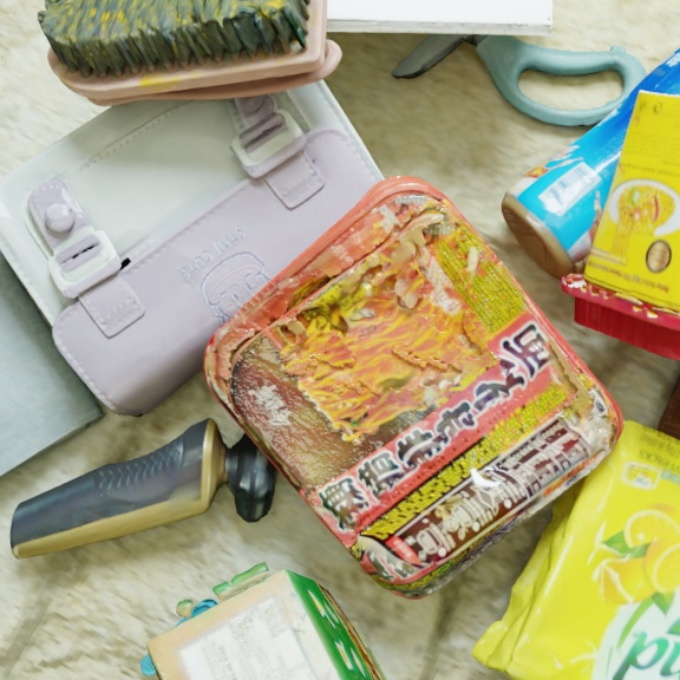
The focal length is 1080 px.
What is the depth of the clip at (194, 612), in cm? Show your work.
Edge pixels: (210, 598), (143, 674)
Actual size ≈ 5.9 cm
Size in pixels = √((210 - 143)² + (674 - 598)²) = 101 px
Depth = focal length × actual size / size in pixels = 1080 × 5.9 / 101 = 63.1 cm
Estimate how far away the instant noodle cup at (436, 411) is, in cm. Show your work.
Edge pixels: (297, 256), (522, 521)
Actual size ≈ 18.9 cm
Size in pixels = √((522 - 297)² + (521 - 256)²) = 348 px
Depth = focal length × actual size / size in pixels = 1080 × 18.9 / 348 = 58.7 cm
